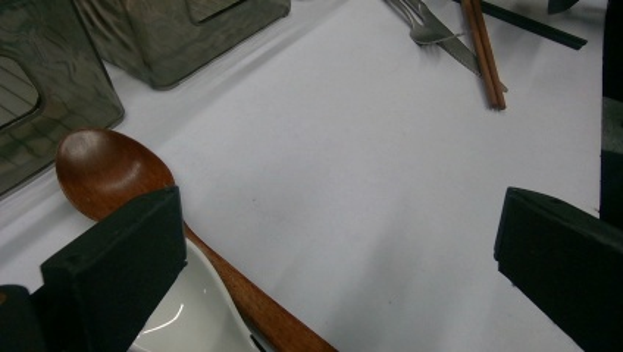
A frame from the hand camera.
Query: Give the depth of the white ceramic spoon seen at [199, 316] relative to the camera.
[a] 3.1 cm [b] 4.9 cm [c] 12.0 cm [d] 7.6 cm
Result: [c]
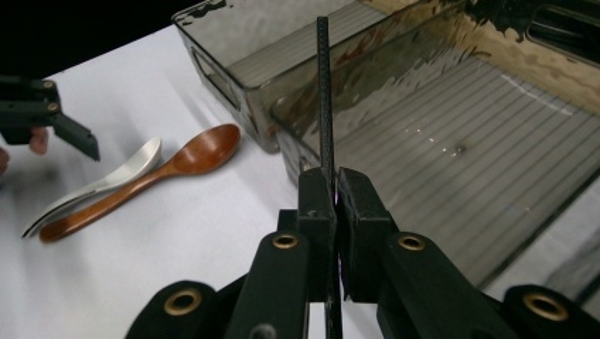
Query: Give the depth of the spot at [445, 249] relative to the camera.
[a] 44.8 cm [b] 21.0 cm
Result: [b]
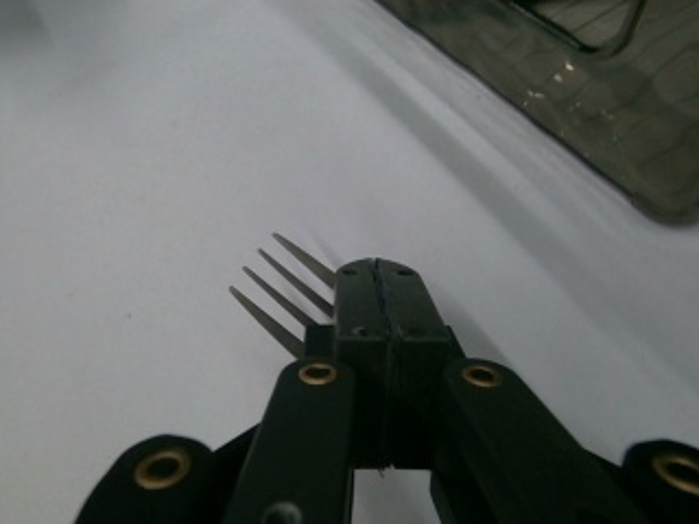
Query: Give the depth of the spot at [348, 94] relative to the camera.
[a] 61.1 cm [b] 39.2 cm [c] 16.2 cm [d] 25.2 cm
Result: [c]
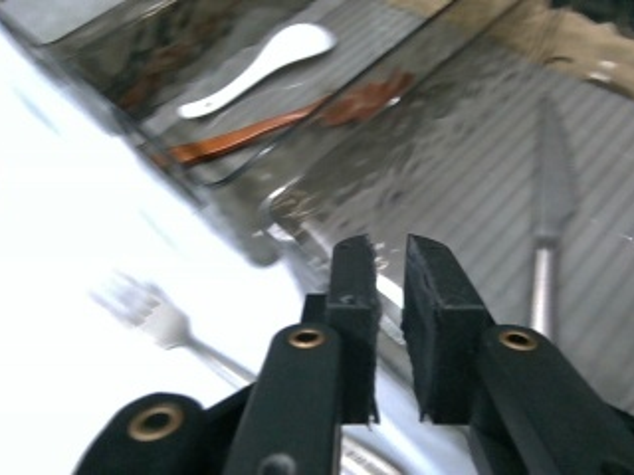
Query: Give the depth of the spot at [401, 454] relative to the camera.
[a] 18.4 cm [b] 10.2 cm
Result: [a]
